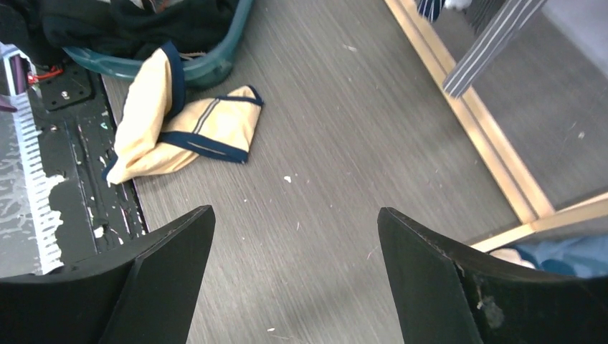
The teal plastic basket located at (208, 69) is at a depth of 15.5 inches.
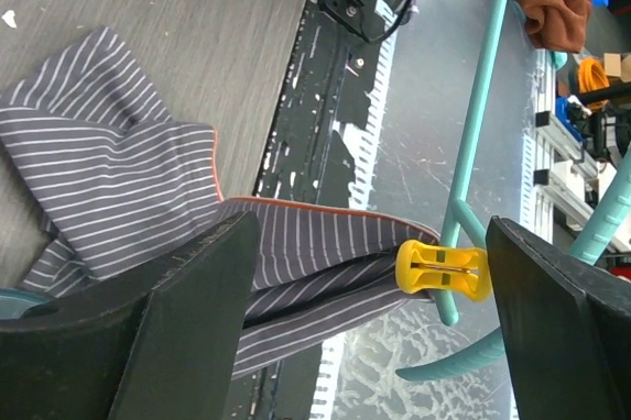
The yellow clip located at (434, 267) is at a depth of 6.4 inches.
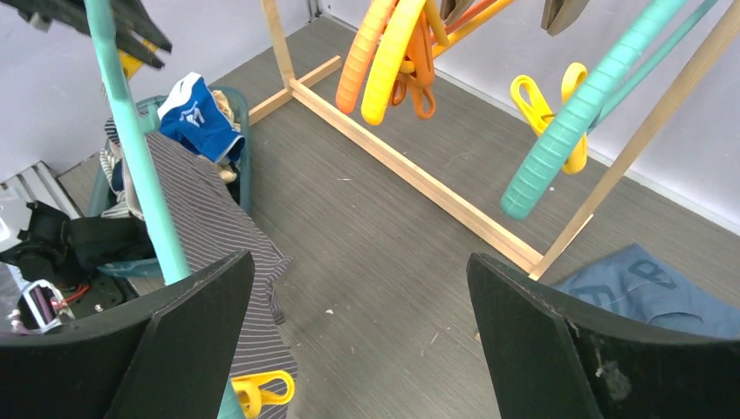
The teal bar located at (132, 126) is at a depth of 7.3 inches.
